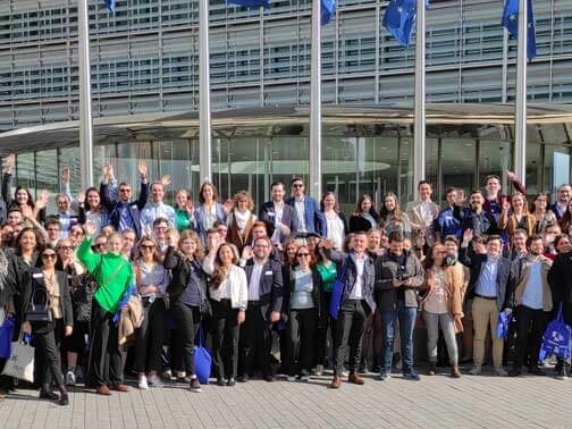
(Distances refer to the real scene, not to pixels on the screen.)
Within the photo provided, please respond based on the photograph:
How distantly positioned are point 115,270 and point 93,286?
1.00 ft

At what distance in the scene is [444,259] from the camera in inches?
361

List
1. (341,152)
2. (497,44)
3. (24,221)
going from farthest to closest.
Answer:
(497,44) > (341,152) > (24,221)

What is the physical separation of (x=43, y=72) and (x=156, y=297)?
29738 mm

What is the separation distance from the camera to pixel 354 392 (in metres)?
8.13

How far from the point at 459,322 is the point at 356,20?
2363 centimetres

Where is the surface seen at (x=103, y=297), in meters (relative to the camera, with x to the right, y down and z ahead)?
(-2.05, 0.94, 7.76)

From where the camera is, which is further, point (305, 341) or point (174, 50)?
point (174, 50)

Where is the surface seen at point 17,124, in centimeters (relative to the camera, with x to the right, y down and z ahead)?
(-1382, -464, 3510)

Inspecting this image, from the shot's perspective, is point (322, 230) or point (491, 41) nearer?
point (322, 230)

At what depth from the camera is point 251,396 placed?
7816 mm

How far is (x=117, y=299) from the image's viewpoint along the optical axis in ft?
25.7

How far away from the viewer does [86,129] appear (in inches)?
548

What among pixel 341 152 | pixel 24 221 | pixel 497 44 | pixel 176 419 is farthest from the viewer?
pixel 497 44

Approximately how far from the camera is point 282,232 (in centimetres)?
968

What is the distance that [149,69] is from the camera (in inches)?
1299

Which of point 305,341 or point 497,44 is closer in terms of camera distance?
point 305,341

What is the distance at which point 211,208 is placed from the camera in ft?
31.8

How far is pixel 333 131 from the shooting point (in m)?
21.4

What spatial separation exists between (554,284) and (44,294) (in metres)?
6.23

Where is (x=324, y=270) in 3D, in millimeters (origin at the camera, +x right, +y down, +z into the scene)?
(464, 693, 8700)

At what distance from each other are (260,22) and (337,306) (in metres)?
25.1

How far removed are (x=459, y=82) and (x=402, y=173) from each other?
30.3 feet
